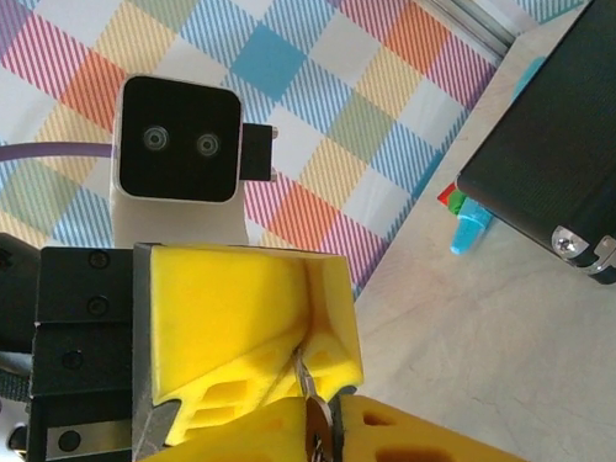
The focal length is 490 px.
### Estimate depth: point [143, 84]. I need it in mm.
161mm

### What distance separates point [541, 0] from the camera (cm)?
67.7cm

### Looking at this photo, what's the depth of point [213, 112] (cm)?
17.2cm

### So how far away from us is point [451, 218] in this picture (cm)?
59.5cm

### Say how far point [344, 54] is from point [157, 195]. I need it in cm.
66.7cm

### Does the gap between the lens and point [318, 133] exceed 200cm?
no

